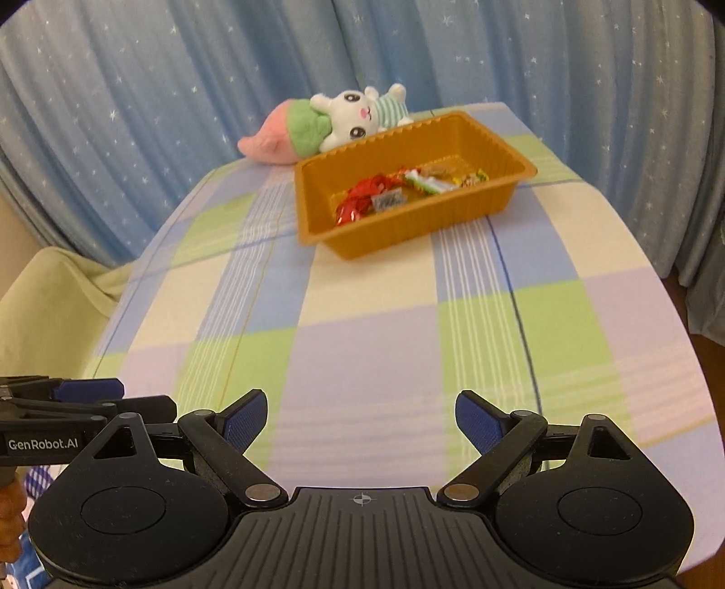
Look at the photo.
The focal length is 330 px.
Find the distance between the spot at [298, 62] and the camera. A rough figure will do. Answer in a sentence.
It's about 703 millimeters away.
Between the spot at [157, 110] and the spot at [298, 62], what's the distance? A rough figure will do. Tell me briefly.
Around 431 millimeters.
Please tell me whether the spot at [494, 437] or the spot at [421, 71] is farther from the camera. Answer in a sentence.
It would be the spot at [421, 71].
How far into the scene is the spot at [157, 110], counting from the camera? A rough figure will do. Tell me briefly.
725 millimeters from the camera.
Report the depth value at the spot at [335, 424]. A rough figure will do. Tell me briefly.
272 millimeters, roughly.
